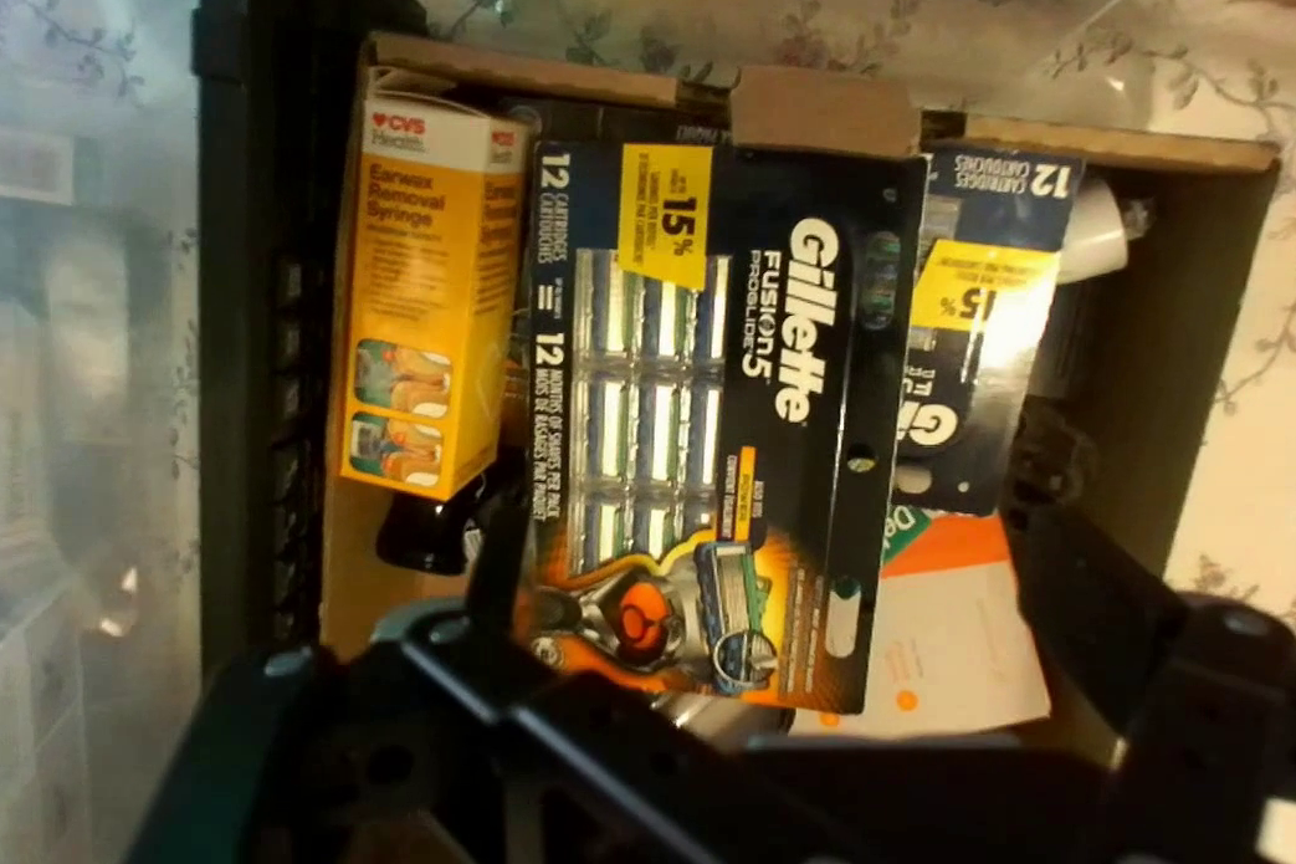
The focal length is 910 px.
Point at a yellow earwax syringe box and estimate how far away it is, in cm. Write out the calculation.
Pixel: (423, 294)
Opposite edges: (407, 493), (446, 102)
Size in the image = √((446 − 407)² + (493 − 102)²) = 393 px
Physical size ≈ 13.2 cm
Depth = focal length × physical size ÷ size in the image = 910 × 13.2 ÷ 393 = 30.6 cm
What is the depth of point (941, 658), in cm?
37.4
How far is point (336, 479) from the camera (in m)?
0.325
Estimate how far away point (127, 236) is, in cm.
37.2
